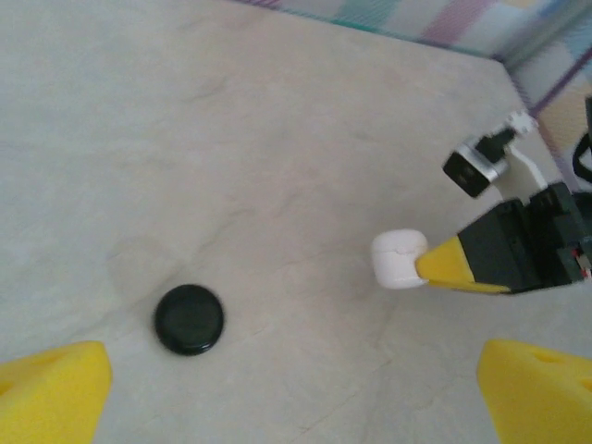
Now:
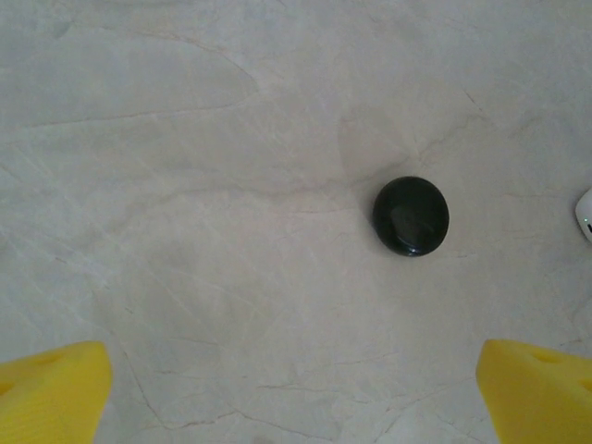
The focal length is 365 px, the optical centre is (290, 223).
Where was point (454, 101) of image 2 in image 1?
[216, 205]
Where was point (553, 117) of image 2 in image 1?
[310, 188]
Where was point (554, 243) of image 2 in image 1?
[342, 288]
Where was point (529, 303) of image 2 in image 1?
[334, 348]
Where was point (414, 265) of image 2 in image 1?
[211, 358]
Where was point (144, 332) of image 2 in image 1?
out of view
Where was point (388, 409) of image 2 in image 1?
out of view
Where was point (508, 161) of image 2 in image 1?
[279, 237]
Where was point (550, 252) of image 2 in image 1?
[340, 297]
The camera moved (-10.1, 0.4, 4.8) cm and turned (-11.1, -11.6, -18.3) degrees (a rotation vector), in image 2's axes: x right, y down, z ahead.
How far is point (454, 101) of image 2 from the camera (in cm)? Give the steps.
Same point in image 1: (216, 205)
Lens distortion: small
With the camera's turn undone = (216, 205) rotated by (11.1, 11.6, 18.3) degrees = (310, 123)
Disparity in x = 310 - 454 = -144 px
Pixels from centre = 310 - 290 = 20 px
Depth = (focal length · move right - pixels from centre · move ahead) / disparity = (365 · (-10.1) - 20 · 4.8) / (-144) = (-3686.5 - 96) / (-144) = -3782.5 / (-144) = 26.3 cm
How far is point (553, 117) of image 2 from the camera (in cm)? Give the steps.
Same point in image 1: (310, 188)
Lens distortion: small
With the camera's turn undone = (310, 188) rotated by (11.1, 11.6, 18.3) degrees = (410, 134)
Disparity in x = 410 - 553 = -143 px
Pixels from centre = 410 - 290 = 120 px
Depth = (focal length · move right - pixels from centre · move ahead) / disparity = (365 · (-10.1) - 120 · 4.8) / (-143) = (-3686.5 - 576) / (-143) = -4262.5 / (-143) = 29.8 cm
